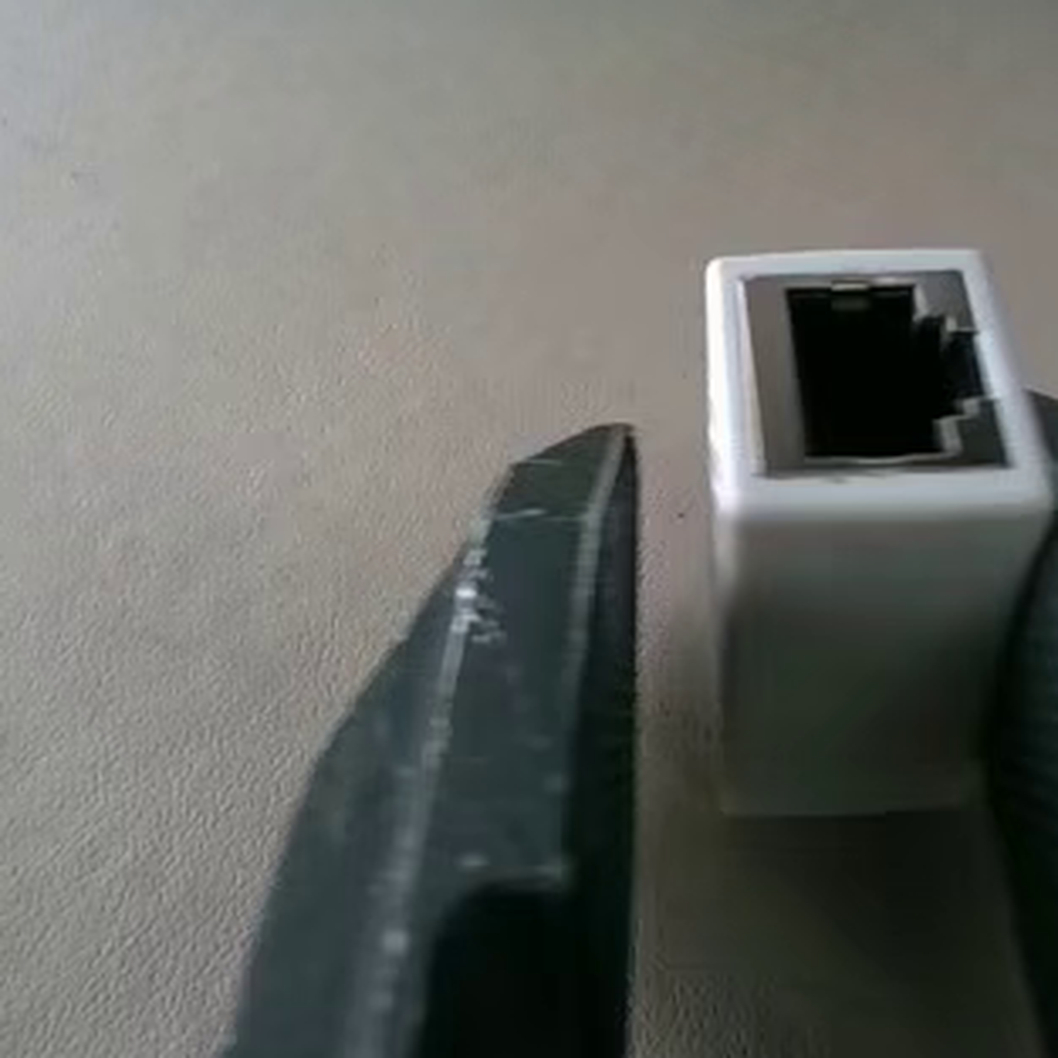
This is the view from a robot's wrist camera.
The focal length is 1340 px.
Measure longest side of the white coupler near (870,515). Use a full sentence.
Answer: The span of the white coupler near (870,515) along its longest direction is 0.038 m.
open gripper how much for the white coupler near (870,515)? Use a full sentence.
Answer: The span of the white coupler near (870,515) from edge to edge is 0.020 m.
